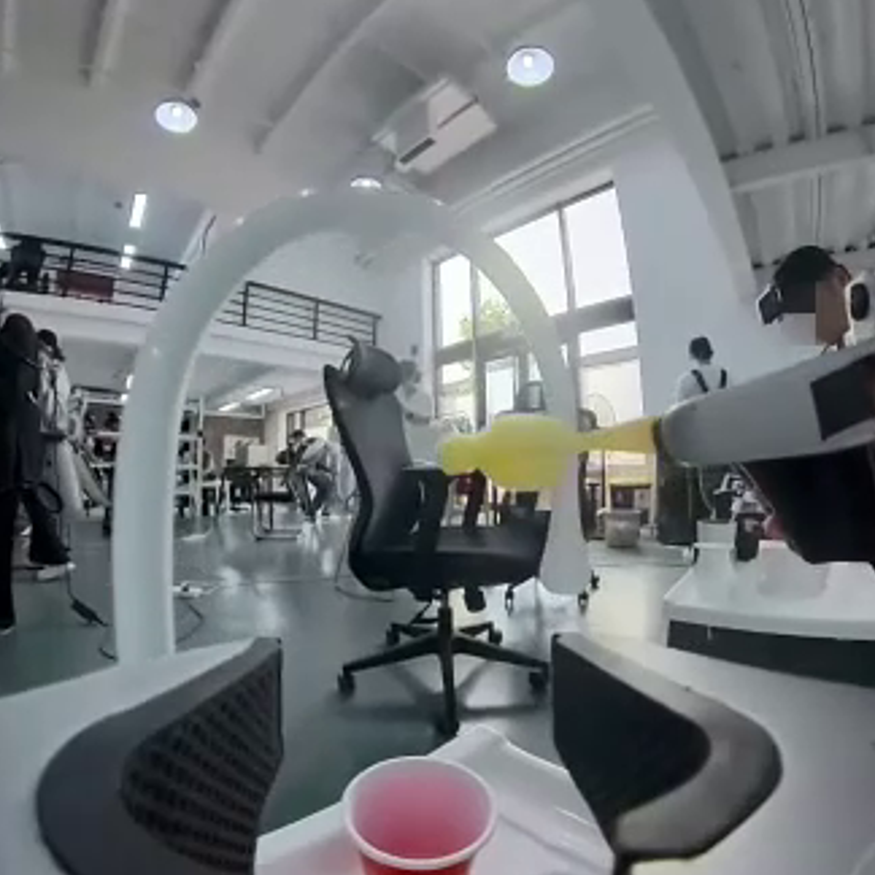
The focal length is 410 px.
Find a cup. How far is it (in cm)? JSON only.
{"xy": [419, 816], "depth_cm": 17.0}
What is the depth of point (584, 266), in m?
4.470
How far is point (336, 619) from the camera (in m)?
1.818
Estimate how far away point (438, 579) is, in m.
1.075
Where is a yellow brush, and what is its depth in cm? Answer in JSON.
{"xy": [522, 452], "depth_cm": 16.5}
